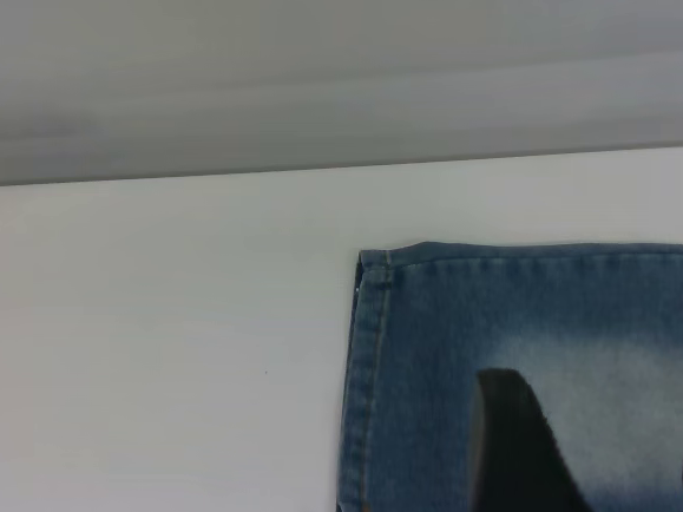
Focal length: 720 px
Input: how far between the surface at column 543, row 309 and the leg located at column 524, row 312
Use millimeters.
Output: 12
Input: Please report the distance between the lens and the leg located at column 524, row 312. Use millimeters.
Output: 465
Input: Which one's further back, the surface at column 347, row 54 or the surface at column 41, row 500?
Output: surface at column 347, row 54
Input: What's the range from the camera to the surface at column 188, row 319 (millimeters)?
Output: 468
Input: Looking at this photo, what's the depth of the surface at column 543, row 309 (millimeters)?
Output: 466
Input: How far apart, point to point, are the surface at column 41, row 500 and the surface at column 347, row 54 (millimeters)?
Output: 336
